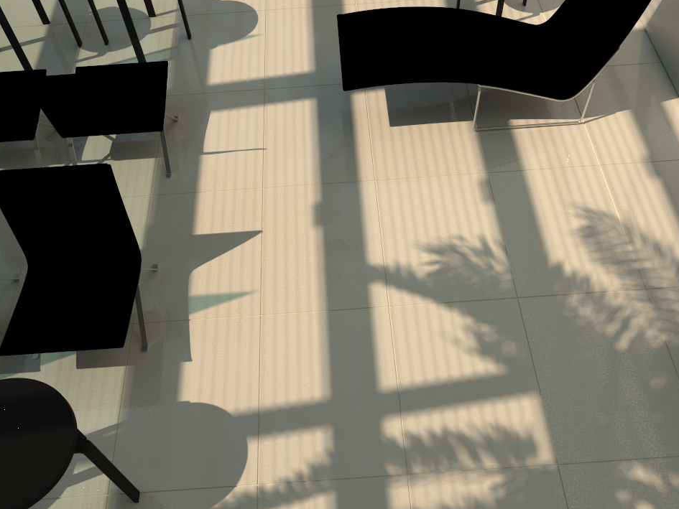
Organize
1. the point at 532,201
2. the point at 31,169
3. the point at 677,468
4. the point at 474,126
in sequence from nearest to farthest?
the point at 677,468
the point at 31,169
the point at 532,201
the point at 474,126

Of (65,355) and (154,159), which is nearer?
(65,355)

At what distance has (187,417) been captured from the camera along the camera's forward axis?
3550mm

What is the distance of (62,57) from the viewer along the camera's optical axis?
5890 millimetres

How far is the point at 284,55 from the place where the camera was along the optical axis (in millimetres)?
5761

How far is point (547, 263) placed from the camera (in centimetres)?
416

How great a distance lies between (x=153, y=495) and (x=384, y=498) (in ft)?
4.13

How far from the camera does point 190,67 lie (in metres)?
5.72

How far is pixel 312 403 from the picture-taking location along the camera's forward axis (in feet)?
11.7

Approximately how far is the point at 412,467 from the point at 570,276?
1692 mm

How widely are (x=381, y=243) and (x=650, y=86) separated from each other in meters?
2.69

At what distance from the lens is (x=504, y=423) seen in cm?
343

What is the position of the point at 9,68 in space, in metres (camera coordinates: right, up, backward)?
(-2.84, 1.57, -5.82)

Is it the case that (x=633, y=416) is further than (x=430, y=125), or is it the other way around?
(x=430, y=125)

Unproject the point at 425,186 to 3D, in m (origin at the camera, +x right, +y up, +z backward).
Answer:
(0.62, 0.48, -4.67)

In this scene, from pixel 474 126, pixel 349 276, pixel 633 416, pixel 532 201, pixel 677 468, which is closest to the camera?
pixel 677 468

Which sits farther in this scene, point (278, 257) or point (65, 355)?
point (278, 257)

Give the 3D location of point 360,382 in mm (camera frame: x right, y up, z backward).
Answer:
(123, -753, -3648)

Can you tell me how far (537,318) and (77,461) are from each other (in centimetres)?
286

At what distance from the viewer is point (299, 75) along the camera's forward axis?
5578 millimetres

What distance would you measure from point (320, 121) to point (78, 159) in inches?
73.9

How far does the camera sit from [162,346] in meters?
3.88

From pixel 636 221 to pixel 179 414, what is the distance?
129 inches
